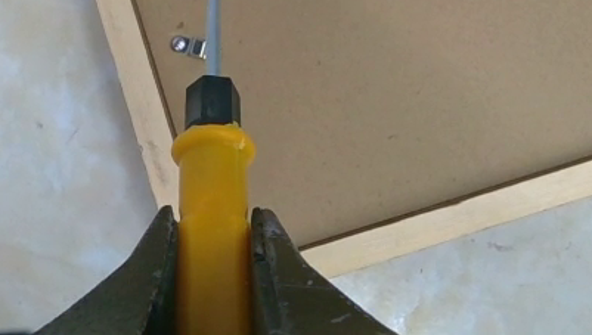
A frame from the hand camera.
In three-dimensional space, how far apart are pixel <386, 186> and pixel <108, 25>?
142 mm.

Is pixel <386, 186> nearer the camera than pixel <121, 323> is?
No.

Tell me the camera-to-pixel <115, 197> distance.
284 mm.

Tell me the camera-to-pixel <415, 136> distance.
290 mm.

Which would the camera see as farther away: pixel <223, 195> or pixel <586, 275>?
Pixel <586, 275>.

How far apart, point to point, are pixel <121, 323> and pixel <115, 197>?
208 mm.

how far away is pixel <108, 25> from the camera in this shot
272 mm.

